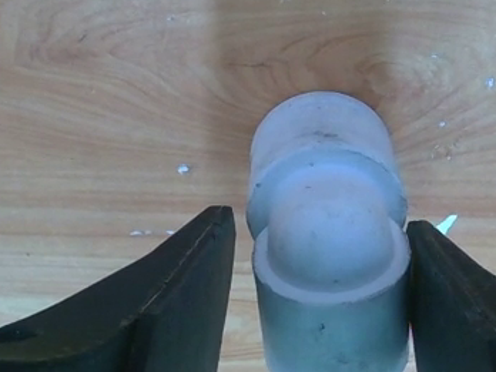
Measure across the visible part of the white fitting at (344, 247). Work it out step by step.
True span ~ 3.0 cm
Opposite edges: (253, 253), (407, 244)
Span in the image = sqrt((407 - 253)**2 + (253 - 244)**2) = 154 px
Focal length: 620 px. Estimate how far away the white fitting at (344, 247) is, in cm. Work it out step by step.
Depth = focal length * true span / span in the image = 620 * 3.0 / 154 = 12.1 cm
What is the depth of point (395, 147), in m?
0.165
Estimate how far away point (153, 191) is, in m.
0.168
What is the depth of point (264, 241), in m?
0.119
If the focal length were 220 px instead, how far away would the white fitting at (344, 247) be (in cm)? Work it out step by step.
Depth = focal length * true span / span in the image = 220 * 3.0 / 154 = 4.3 cm
